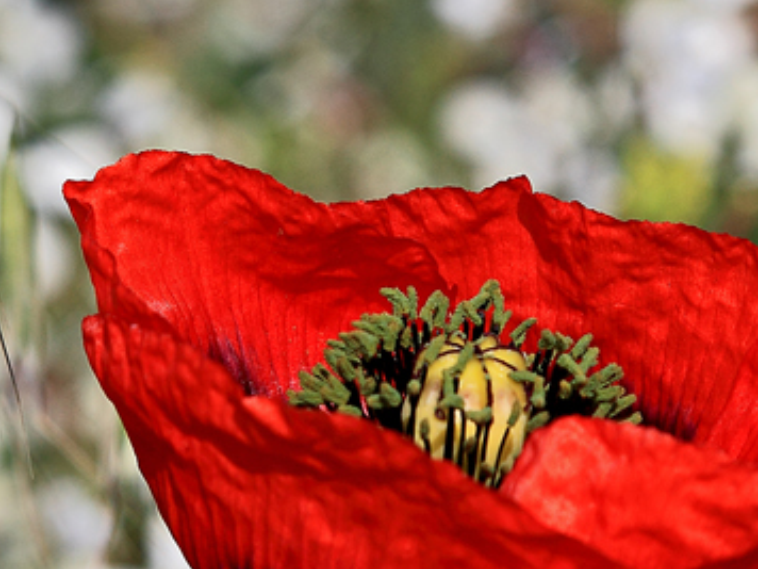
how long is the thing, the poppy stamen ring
Approx. 2.6 cm.
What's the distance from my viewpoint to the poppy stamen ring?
Approx. 18.7 cm.
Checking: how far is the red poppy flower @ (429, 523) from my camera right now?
Approx. 16.7 cm.
